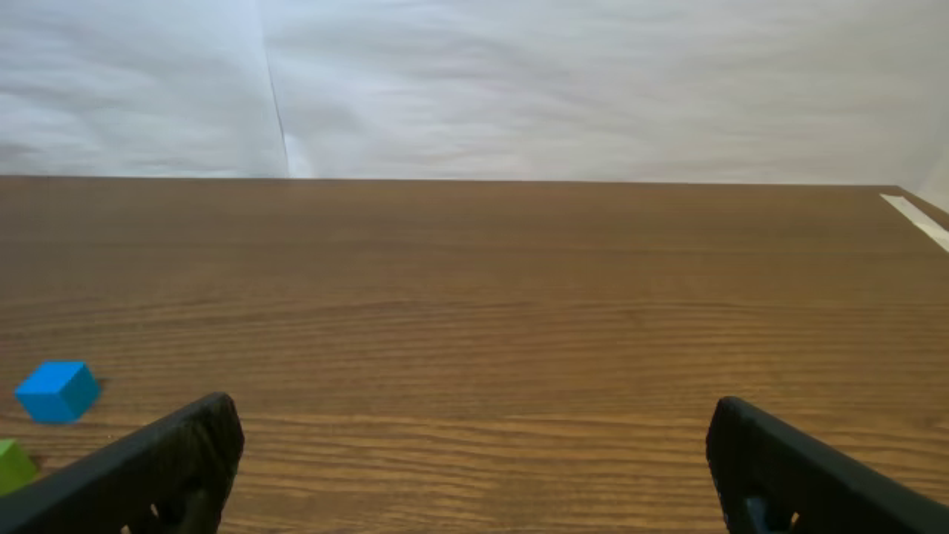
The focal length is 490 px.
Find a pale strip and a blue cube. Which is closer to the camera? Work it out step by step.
Pale strip: pixel (918, 220), depth ≈ 56.2 cm
Blue cube: pixel (58, 389), depth ≈ 29.4 cm
Compare the depths: 29.4 < 56.2
Closer: blue cube
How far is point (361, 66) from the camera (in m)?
0.558
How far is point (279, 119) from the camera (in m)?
0.595
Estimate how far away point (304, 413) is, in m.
0.316
